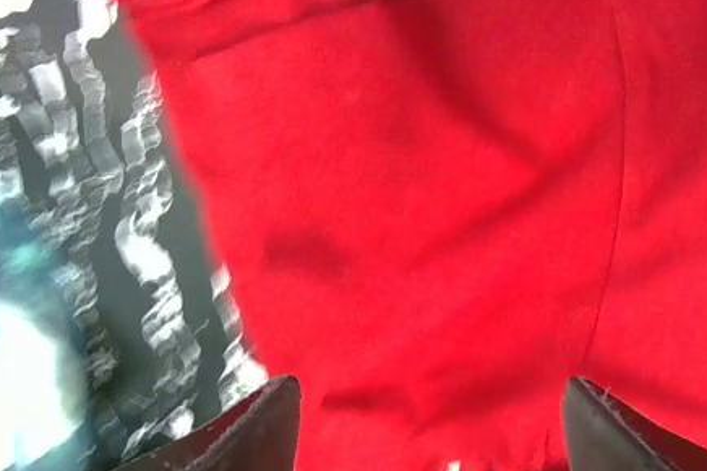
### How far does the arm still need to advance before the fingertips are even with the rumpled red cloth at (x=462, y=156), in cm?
12.7

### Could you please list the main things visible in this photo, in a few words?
Red cloth, dark shiny surface, gripper fingers, blurry pale object

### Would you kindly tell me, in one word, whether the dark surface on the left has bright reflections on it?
Yes

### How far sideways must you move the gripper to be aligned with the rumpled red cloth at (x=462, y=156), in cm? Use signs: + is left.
-1.3

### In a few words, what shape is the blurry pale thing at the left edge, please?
Rounded, partly out of view

